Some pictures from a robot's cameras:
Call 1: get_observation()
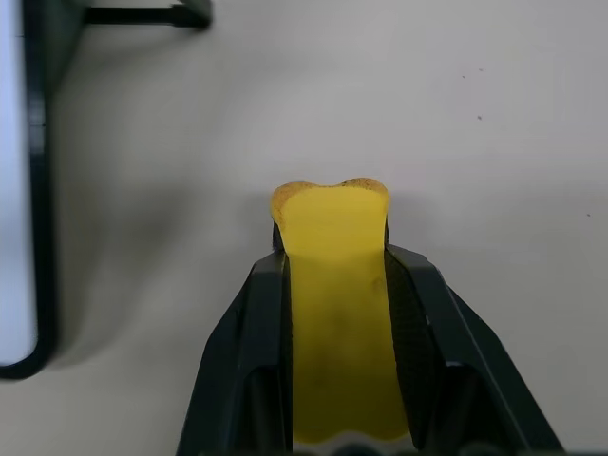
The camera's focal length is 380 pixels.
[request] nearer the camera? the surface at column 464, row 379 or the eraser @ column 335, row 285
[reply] The surface at column 464, row 379
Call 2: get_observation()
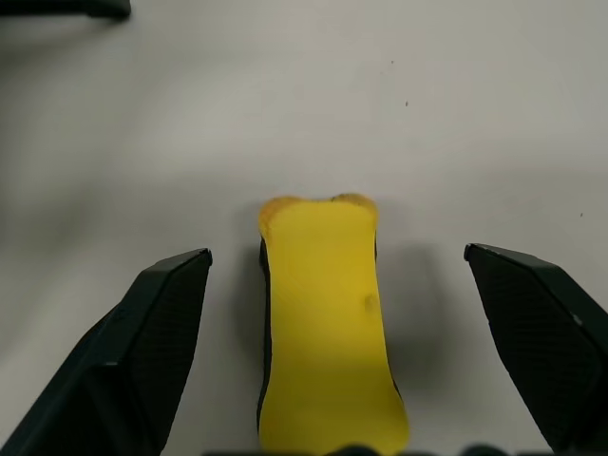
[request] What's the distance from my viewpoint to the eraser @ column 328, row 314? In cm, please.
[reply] 9.8 cm
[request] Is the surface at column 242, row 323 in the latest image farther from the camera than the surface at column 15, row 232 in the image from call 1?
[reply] Yes
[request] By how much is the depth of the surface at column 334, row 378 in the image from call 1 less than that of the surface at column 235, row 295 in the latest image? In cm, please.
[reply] 3.3 cm
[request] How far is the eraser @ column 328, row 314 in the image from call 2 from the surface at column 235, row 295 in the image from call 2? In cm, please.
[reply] 3.4 cm
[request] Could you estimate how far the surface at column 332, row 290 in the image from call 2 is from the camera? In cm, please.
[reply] 10.1 cm
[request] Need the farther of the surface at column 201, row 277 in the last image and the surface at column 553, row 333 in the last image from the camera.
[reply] The surface at column 201, row 277 in the last image
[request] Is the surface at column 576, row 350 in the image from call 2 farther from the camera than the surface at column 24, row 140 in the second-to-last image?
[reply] No
